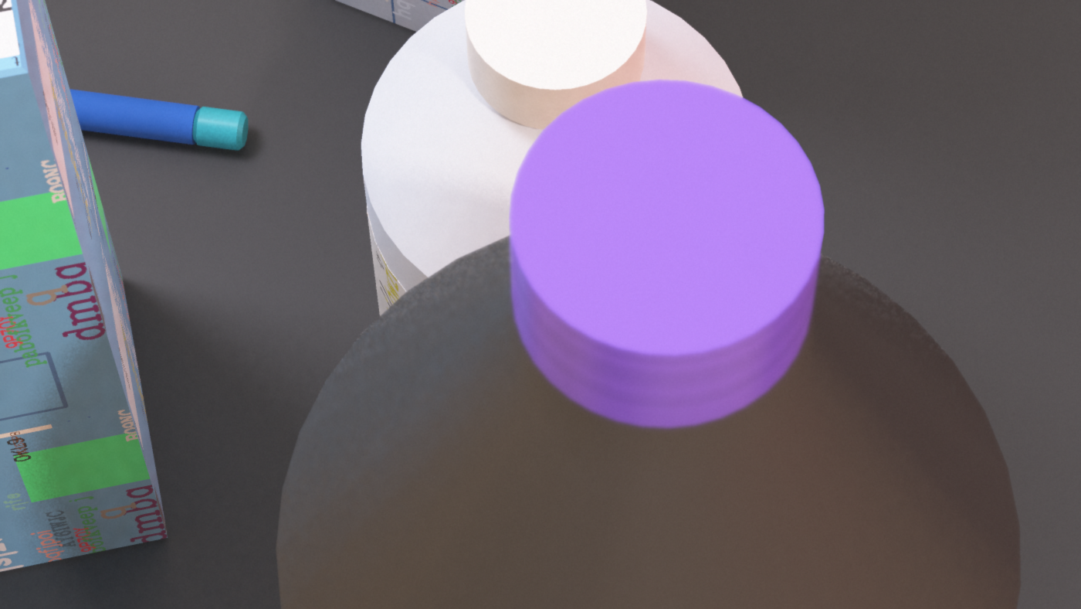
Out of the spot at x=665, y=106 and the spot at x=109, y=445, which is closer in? The spot at x=665, y=106.
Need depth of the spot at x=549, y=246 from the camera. 11.4 in.
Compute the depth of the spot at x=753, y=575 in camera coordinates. 12.4 in.
